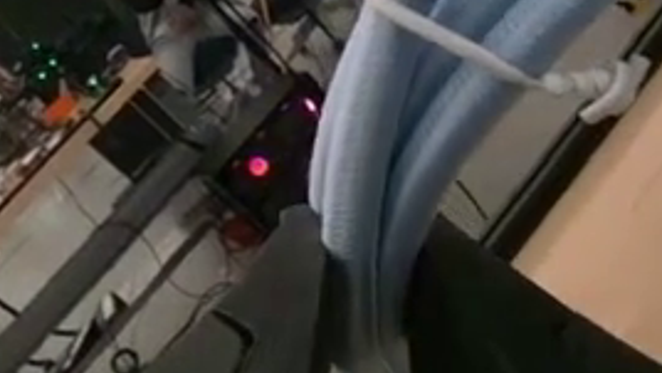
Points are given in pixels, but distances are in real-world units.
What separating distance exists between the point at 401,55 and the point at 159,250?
3083 millimetres

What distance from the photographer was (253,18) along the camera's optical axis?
3.377 metres

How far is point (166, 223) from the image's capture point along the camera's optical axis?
307.2 cm

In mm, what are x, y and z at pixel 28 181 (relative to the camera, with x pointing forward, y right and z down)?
(2598, -1000, -16)

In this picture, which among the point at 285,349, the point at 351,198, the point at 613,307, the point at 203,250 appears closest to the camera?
the point at 285,349

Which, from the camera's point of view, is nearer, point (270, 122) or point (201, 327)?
point (201, 327)

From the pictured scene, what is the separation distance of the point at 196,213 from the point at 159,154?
270 mm

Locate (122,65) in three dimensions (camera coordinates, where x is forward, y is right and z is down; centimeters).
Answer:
(308.6, -82.5, -47.7)

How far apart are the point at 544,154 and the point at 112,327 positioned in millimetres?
2689

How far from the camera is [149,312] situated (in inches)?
121.27

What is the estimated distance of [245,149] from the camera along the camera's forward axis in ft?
8.827

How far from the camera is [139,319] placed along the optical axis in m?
3.081

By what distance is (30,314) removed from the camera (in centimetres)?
267.2

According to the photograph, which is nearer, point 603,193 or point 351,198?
point 351,198

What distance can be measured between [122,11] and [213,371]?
10.665 feet

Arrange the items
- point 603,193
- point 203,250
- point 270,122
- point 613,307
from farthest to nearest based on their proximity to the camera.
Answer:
point 203,250 > point 270,122 > point 603,193 > point 613,307

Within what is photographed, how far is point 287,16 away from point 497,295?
3.449m

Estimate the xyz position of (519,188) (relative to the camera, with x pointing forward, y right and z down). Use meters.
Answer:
(0.554, 0.127, 0.001)

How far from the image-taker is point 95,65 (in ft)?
10.153

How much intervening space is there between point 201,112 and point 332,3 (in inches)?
34.72

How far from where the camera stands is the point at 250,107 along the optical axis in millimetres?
2831

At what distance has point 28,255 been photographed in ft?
11.018

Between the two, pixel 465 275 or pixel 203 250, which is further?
pixel 203 250
